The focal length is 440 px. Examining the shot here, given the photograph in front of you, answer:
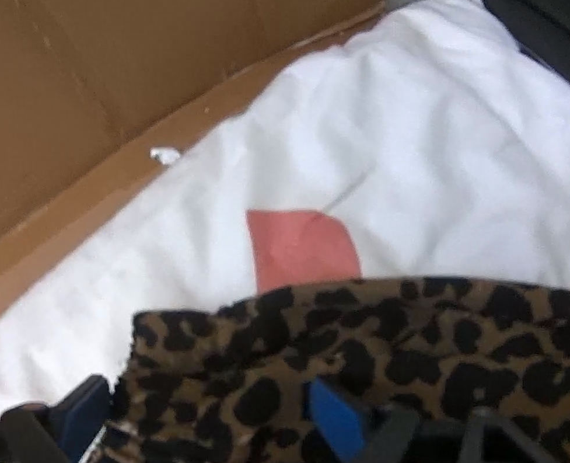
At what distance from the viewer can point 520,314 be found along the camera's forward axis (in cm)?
15.6

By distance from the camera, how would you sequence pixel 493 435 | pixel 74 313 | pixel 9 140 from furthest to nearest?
pixel 9 140, pixel 74 313, pixel 493 435

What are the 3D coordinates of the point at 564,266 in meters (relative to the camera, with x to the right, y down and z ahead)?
(0.130, 0.011, 0.167)

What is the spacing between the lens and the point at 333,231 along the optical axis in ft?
0.628

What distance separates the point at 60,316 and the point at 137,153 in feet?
0.396

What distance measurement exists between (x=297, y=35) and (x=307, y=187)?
0.463ft

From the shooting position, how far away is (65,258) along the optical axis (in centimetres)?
21.9

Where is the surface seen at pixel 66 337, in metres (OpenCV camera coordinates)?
(-0.108, 0.052, 0.189)

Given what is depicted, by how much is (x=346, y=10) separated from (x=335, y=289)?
21.8 cm

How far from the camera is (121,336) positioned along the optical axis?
0.186 m

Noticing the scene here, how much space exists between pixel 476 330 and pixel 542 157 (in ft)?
0.341

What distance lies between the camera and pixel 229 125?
0.228m

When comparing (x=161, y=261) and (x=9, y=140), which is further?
(x=9, y=140)

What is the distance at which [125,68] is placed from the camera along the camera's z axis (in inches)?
9.43

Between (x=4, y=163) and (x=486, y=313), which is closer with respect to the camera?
(x=486, y=313)

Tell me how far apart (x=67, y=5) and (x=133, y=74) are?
0.066 meters

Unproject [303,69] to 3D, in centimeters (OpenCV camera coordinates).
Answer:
(1.3, -9.0, 22.7)

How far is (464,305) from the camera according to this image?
16.2cm

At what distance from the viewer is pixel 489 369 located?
0.137m

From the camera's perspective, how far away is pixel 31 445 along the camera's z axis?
66mm

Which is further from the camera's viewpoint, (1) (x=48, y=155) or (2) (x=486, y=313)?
(1) (x=48, y=155)

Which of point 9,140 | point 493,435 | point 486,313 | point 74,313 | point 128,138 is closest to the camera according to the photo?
point 493,435

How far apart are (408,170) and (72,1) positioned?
0.195m
